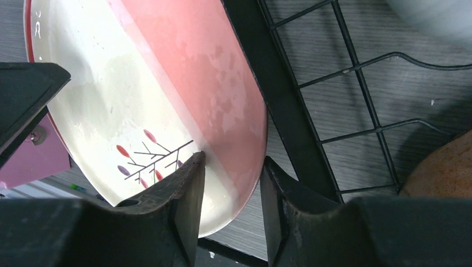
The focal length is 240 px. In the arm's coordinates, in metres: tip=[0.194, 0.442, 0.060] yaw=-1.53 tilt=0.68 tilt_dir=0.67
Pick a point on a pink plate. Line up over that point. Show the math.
Pink plate: at (160, 101)
Spot straight below the gripper: (232, 161)
Gap right in the picture ~ -0.055 m
Gap up in the picture ~ 0.032 m
Picture right, in the arm's axes = (cos(yaw), sin(yaw)) = (cos(-1.53), sin(-1.53)) = (0.041, -0.999)
Picture up, in the arm's axes = (-sin(yaw), cos(yaw)) = (0.999, 0.041)
Move = gap right * picture right + gap up * picture up = -0.055 * (0.041, -0.999) + 0.032 * (0.999, 0.041) = (0.030, 0.056) m
Target = tip + move = (0.194, 0.442) + (0.030, 0.056) = (0.224, 0.498) m
Length of the move = sqrt(0.030**2 + 0.056**2) = 0.064 m
Lined up before moving (within 0.02 m)? 0.064 >= 0.02, so no
